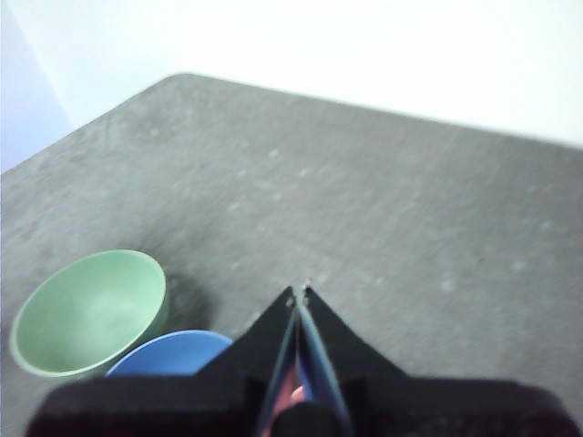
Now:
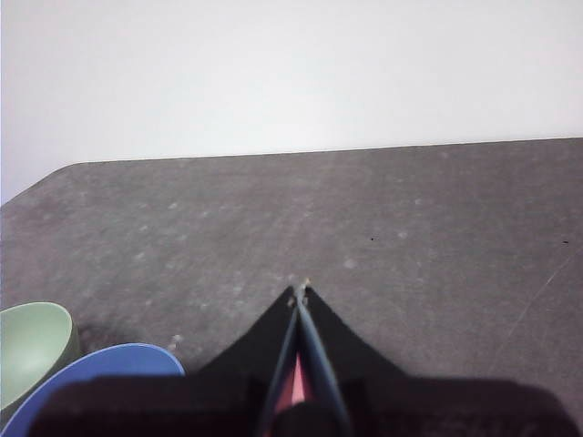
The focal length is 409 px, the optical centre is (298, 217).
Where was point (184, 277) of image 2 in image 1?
[272, 246]
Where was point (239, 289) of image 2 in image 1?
[324, 278]
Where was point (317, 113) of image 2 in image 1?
[454, 78]
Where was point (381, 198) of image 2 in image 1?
[502, 208]
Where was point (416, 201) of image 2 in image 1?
[546, 224]
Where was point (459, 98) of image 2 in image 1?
out of view
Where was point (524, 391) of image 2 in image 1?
on the gripper
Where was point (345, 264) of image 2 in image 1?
[443, 284]
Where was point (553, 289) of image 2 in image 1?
out of view
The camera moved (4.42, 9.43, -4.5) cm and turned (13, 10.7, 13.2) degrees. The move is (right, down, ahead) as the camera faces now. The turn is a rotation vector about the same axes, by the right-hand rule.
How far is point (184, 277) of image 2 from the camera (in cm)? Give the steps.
Same point in image 1: (272, 246)
Lens distortion: small
Corrected for the turn = (272, 246) rotated by (-13, -10.7, -13.2) degrees = (210, 359)
Disparity in y = 359 − 277 = 82 px
Pixels from centre = 359 − 217 = 142 px
Depth = (focal length × move down − pixels from centre × move ahead) / disparity = (409 × 9.43 − 142 × (-4.5)) / 82 = (3856.87 − (-639)) / 82 = 4495.87 / 82 = 54.8 cm
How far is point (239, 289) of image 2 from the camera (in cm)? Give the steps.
Same point in image 1: (324, 278)
Lens distortion: small
Corrected for the turn = (324, 278) rotated by (-13, -10.7, -13.2) degrees = (272, 378)
Disparity in y = 378 − 289 = 89 px
Pixels from centre = 378 − 217 = 161 px
Depth = (focal length × move down − pixels from centre × move ahead) / disparity = (409 × 9.43 − 161 × (-4.5)) / 89 = (3856.87 − (-724.5)) / 89 = 4581.37 / 89 = 51.5 cm
